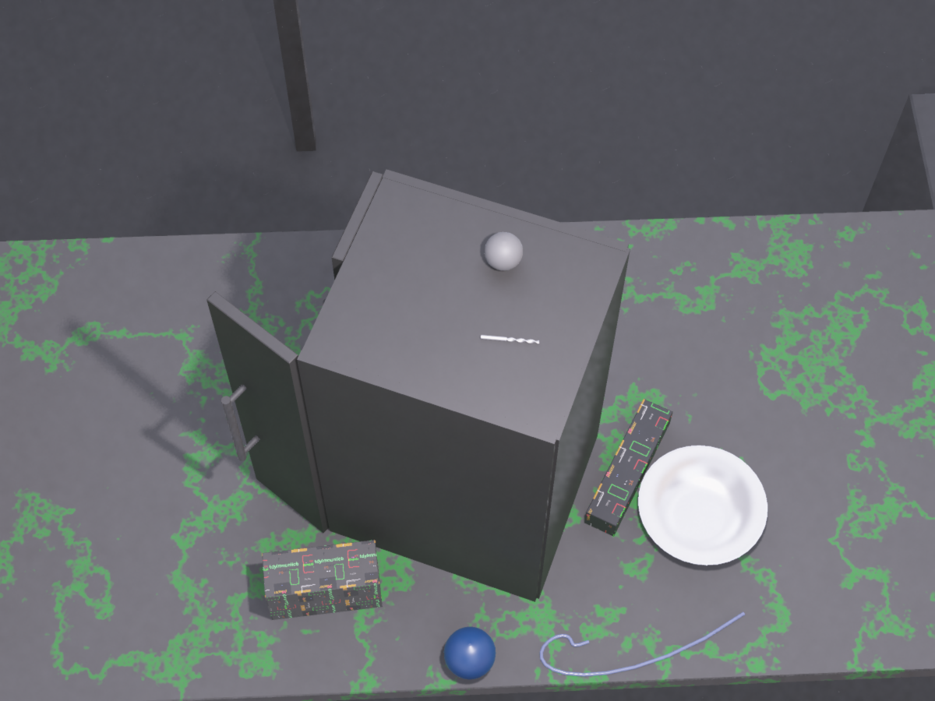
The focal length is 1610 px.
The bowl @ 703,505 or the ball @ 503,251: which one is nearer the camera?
The ball is nearer.

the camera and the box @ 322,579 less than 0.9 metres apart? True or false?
False.

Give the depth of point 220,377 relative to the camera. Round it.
Looks like 2.3 metres.

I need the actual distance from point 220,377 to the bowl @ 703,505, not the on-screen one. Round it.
0.7 metres or so.

